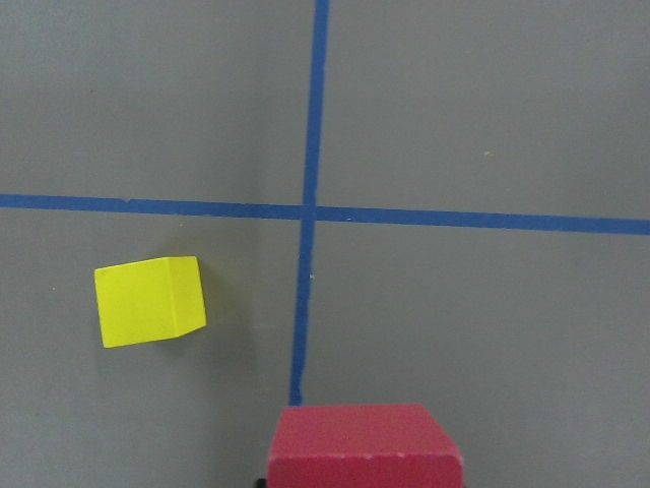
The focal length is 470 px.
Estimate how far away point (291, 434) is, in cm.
13.4
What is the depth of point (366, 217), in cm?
32.8
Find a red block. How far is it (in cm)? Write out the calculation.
Position in the image: (343, 446)
Edge pixels: (271, 446), (456, 446)
Span in the image = 456 - 271 = 185 px
Real span ≈ 5.0 cm
Depth = focal length × real span / span in the image = 470 × 5.0 / 185 = 12.7 cm
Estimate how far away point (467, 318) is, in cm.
32.3
